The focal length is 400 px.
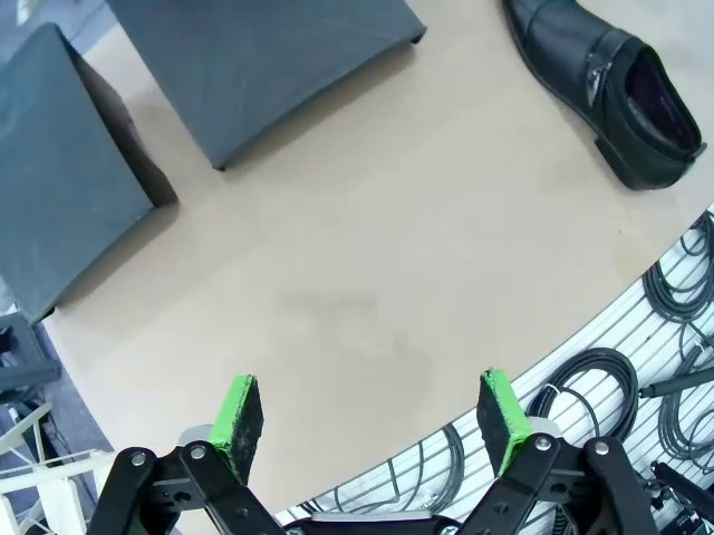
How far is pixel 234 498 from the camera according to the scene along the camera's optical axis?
3.15 inches

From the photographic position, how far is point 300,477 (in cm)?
37.2

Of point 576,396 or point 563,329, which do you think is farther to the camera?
point 576,396

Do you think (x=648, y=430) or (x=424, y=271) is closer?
(x=424, y=271)

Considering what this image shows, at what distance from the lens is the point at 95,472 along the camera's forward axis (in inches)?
44.81

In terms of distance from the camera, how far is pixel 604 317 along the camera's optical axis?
48.4 centimetres

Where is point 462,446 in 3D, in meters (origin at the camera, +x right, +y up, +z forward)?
(0.143, -0.237, 0.495)

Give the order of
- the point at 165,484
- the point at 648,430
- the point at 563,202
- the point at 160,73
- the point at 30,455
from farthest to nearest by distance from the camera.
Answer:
the point at 30,455 > the point at 648,430 > the point at 563,202 > the point at 160,73 > the point at 165,484

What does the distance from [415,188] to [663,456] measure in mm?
602

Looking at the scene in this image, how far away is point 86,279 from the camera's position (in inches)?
15.24

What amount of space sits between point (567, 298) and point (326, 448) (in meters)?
0.274

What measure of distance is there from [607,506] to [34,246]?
1.500 feet

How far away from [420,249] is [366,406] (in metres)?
0.154

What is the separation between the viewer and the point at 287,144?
36.5cm

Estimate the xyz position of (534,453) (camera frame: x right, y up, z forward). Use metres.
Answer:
(0.046, -0.047, 0.090)

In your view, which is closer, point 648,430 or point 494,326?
point 494,326

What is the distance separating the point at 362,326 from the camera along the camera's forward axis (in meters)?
0.364

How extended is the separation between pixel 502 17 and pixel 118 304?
0.510 m

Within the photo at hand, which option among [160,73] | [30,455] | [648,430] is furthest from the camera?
[30,455]

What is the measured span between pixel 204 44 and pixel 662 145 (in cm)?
39.2

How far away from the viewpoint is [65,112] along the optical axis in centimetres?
28.5

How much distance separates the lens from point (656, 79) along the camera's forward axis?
259mm

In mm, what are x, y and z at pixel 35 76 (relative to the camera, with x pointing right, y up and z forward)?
(-316, 191, 272)
